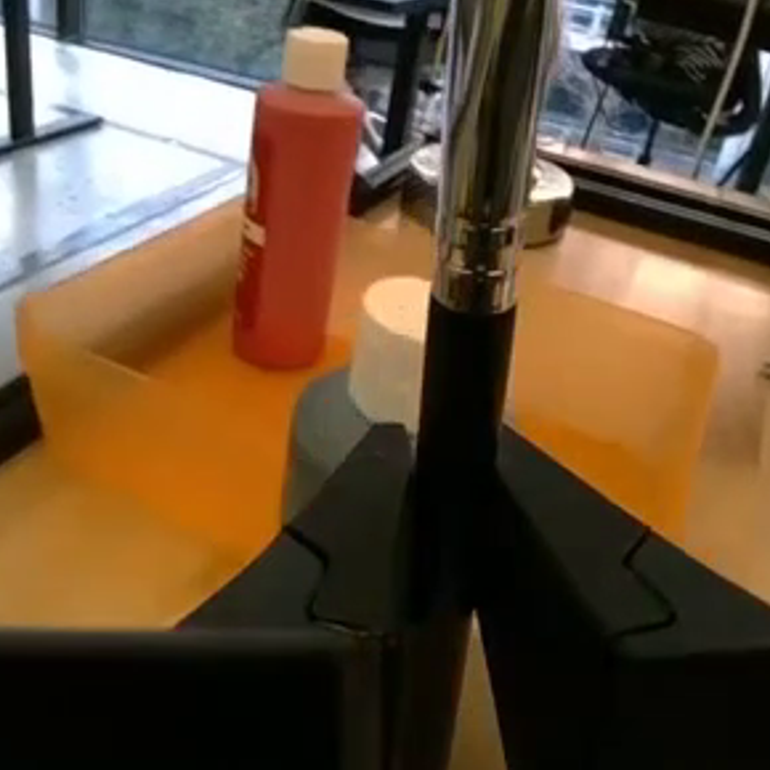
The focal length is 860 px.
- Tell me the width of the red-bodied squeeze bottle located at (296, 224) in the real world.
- 4.7 cm.
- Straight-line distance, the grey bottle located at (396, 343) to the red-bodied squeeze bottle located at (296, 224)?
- 24.4 cm.
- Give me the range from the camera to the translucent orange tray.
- 31.4 cm.
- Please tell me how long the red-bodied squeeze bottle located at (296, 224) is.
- 16.6 cm.
